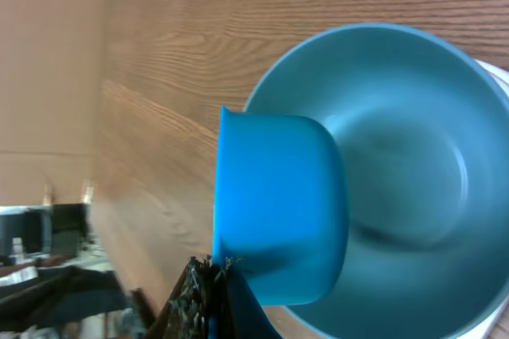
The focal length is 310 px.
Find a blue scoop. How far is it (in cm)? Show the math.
Pixel: (279, 179)
Edges: (278, 304), (284, 115)
Apparent size = √((284 − 278)² + (304 − 115)²) = 189 px
Real size ≈ 7.2 cm
Depth = focal length × real size ÷ apparent size = 310 × 7.2 ÷ 189 = 11.8 cm
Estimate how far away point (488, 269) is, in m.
0.141
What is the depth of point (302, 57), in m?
0.194
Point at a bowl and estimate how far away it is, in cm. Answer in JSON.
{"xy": [412, 108], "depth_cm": 19.3}
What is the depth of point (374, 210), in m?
0.217
